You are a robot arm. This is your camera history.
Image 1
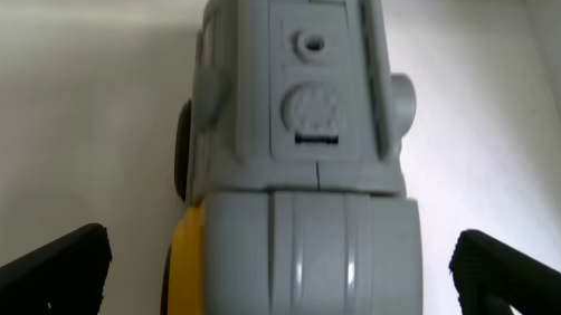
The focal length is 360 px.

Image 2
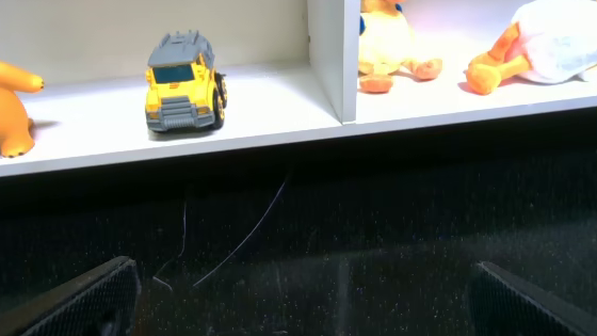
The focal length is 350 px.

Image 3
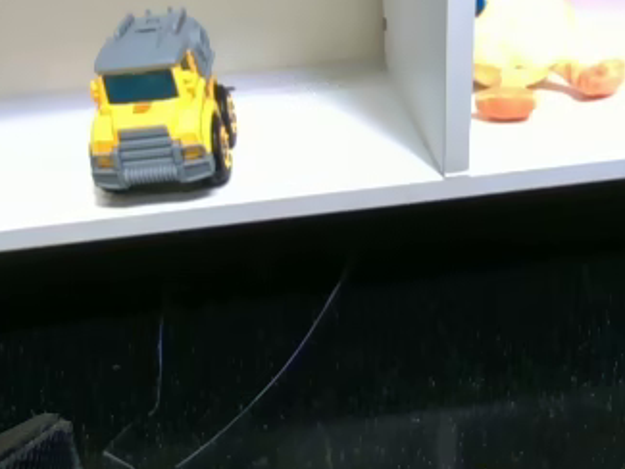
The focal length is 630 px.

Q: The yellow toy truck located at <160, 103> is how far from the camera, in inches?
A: 11.4 inches.
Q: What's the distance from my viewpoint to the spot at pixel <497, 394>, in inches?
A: Close to 11.7 inches.
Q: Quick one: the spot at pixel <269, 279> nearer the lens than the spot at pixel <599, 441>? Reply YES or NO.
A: NO
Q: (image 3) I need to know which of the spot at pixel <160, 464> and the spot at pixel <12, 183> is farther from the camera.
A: My answer is the spot at pixel <12, 183>.
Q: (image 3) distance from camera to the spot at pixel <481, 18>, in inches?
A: Roughly 13.9 inches from the viewpoint.
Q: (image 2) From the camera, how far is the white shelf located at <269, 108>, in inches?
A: I'd estimate 13.4 inches.
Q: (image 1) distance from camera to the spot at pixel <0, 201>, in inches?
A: The spot at pixel <0, 201> sits about 4.4 inches away.
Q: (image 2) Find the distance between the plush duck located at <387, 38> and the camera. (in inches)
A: Roughly 14.0 inches.
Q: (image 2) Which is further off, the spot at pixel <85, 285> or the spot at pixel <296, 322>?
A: It would be the spot at pixel <296, 322>.
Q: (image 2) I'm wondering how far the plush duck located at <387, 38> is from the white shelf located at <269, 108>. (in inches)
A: Around 5.5 inches.
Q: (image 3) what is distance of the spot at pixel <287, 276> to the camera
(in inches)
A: About 15.7 inches from the camera.
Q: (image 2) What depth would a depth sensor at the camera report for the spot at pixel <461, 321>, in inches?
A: Approximately 9.6 inches.
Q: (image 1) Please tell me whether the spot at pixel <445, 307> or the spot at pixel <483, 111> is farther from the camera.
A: The spot at pixel <483, 111> is further.
